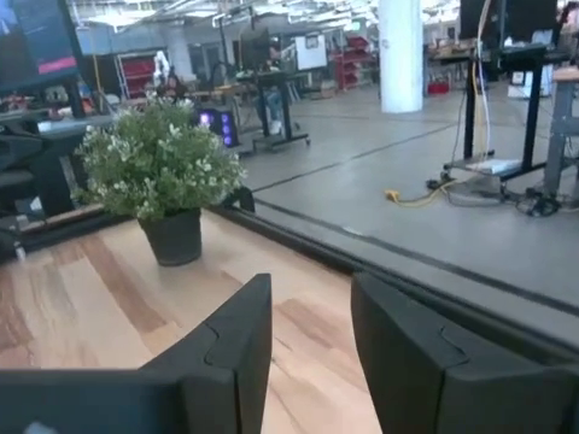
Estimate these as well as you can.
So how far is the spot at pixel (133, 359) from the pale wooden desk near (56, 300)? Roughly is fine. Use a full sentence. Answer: The pale wooden desk near (56, 300) lies at a distance from the spot at pixel (133, 359) of about 19 centimeters.
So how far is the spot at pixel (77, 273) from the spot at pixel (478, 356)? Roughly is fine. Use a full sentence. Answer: The spot at pixel (478, 356) lies at a distance from the spot at pixel (77, 273) of about 59 centimeters.
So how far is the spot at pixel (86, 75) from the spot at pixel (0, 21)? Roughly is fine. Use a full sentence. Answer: The spot at pixel (0, 21) lies at a distance from the spot at pixel (86, 75) of about 30 centimeters.
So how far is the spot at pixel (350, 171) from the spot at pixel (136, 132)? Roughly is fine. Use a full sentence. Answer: The spot at pixel (136, 132) lies at a distance from the spot at pixel (350, 171) of about 351 centimeters.
